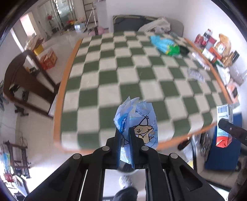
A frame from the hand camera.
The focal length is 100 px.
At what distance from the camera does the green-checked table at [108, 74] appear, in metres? 0.35 m
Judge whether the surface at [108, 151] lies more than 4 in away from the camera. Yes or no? No
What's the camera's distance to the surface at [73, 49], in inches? 17 in
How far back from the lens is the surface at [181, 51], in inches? 17 in
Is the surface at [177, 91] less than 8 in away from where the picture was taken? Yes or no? No
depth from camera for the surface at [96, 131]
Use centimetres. 26 cm
